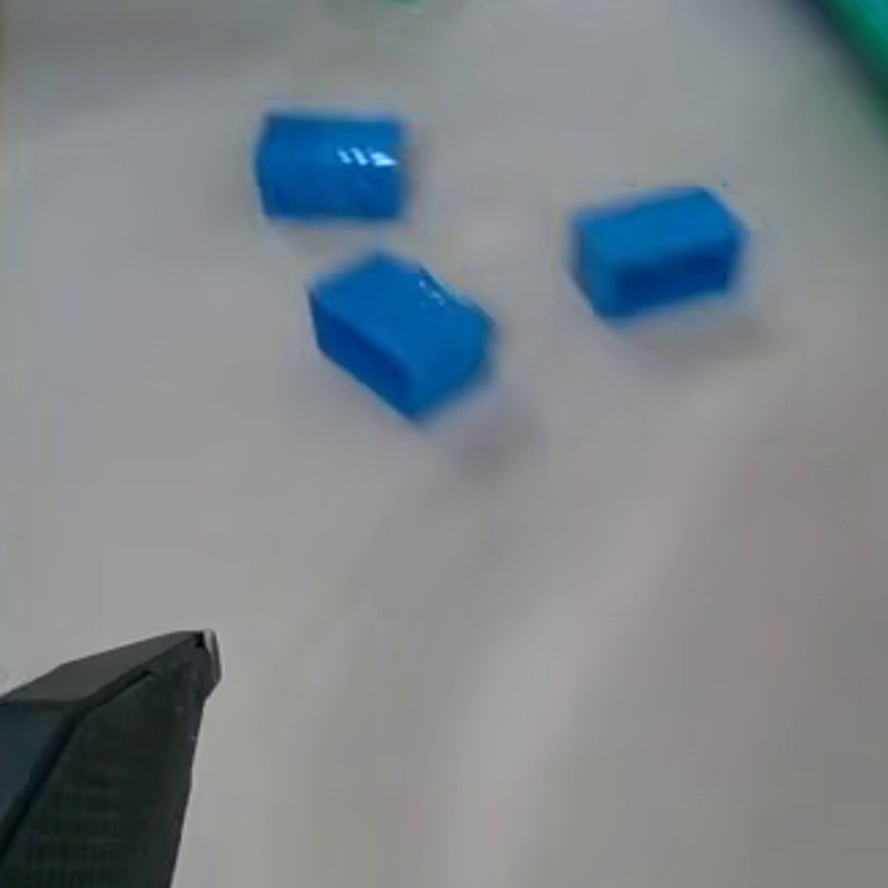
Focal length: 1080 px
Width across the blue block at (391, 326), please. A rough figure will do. It measures about 24 mm.
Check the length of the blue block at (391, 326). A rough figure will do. Estimated 36 mm.
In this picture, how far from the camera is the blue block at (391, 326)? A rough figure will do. Approximately 203 mm.
